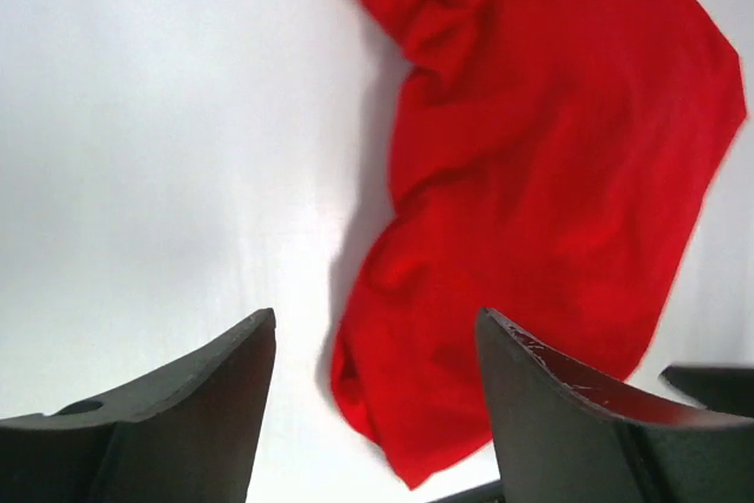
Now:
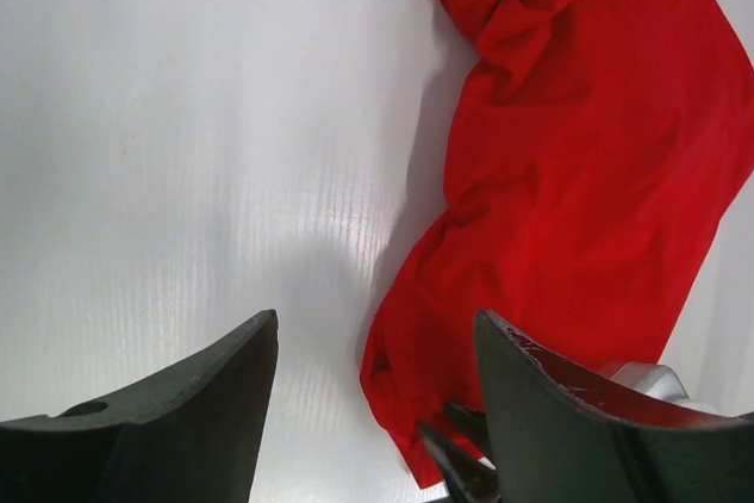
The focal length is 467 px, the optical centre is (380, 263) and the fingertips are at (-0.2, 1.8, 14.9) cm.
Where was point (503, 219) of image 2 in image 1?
[453, 217]
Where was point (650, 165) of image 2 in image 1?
[608, 144]
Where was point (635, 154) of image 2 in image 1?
[589, 136]
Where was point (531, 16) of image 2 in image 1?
[450, 15]
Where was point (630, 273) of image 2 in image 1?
[607, 255]
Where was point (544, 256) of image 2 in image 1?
[510, 248]
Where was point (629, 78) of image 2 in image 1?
[568, 60]
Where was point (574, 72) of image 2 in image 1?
[506, 62]
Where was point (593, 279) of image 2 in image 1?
[568, 265]
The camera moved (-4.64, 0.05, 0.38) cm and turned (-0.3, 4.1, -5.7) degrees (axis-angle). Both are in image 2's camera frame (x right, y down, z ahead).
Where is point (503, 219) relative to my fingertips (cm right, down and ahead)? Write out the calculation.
In image 1: (453, 217)
Lens distortion: small
With the camera's turn undone = (453, 217) rotated by (0.3, -4.1, 5.7) degrees = (423, 221)
Shift in x = 423 - 503 = -80 px
Pixels from centre = 423 - 380 = 43 px
Depth = (focal length × move right - pixels from centre × move ahead) / shift = (467 × (-4.64) - 43 × 0.38) / (-80) = (-2166.88 - 16.34) / (-80) = -2183.22 / (-80) = 27.3 cm
Right of the camera = (x - centre x) × depth / focal length = (503 - 380) × 27.3 / 467 = 7.2 cm
Down from the camera = (y - centre y) × depth / focal length = (219 - 263) × 27.3 / 467 = -2.6 cm
Offset = (right, down, depth) - fingertips = (7.2, -2.6, 27.3) - (-0.2, 1.8, 14.9) = (7.4, -4.4, 12.4) cm
Between the fingers? no
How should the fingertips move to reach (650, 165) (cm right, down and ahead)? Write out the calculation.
In image 1: (608, 144)
Lens distortion: small
With the camera's turn undone = (608, 144) rotated by (0.3, -4.1, 5.7) degrees = (579, 166)
Shift in x = 579 - 650 = -71 px
Pixels from centre = 579 - 380 = 199 px
Depth = (focal length × move right - pixels from centre × move ahead) / shift = (467 × (-4.64) - 199 × 0.38) / (-71) = (-2166.88 - 75.62) / (-71) = -2242.5 / (-71) = 31.6 cm
Right of the camera ≈ 18.5 cm
Down from the camera ≈ -6.8 cm
Offset = (right, down, depth) - fingertips = (18.5, -6.8, 31.6) - (-0.2, 1.8, 14.9) = (18.7, -8.6, 16.7) cm
Between the fingers? no
